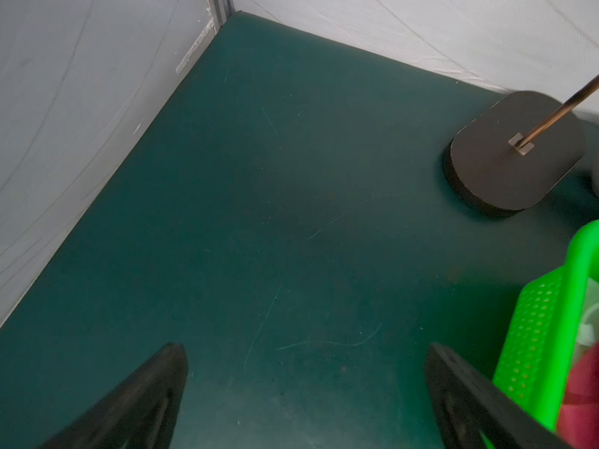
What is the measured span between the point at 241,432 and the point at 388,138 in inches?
13.63

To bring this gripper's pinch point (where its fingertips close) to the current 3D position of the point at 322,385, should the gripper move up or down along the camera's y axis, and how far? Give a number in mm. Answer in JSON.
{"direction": "down", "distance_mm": 90}

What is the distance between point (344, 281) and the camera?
0.878 feet

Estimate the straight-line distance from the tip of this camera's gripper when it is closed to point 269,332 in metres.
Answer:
0.165

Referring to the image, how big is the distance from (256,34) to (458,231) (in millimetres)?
409

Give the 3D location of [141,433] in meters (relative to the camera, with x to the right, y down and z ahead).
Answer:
(-0.049, 0.061, 0.081)

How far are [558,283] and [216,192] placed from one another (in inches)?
13.30

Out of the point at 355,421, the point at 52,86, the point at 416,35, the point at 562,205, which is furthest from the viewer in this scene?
the point at 416,35

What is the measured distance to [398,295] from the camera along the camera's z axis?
26.3 cm

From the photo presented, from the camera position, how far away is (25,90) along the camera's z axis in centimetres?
23.5

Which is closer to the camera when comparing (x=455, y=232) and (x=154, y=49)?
(x=455, y=232)

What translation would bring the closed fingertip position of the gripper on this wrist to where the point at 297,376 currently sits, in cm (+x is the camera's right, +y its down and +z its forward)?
(-0.5, 8.4, 14.1)

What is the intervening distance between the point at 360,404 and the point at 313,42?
466mm

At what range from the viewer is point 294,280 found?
0.268 metres

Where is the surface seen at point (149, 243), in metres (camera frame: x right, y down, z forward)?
(-0.163, 0.019, 0.281)

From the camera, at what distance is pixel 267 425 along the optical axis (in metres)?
0.223

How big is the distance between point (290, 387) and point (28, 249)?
0.308m

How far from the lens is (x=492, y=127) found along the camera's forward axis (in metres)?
0.321

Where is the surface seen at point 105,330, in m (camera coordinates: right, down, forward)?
(-0.187, 0.095, 0.250)

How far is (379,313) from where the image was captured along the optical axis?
10.09 inches

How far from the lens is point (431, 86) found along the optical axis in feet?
1.221

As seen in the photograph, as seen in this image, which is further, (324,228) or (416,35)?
(416,35)

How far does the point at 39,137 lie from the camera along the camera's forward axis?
0.256 m

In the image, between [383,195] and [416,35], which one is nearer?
[383,195]

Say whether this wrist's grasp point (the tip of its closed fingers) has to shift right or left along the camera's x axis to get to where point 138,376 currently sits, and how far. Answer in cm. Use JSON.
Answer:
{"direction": "left", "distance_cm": 5.2}

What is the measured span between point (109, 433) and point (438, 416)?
0.326ft

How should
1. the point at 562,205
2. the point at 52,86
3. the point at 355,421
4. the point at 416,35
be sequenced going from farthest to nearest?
the point at 416,35 > the point at 562,205 > the point at 52,86 > the point at 355,421
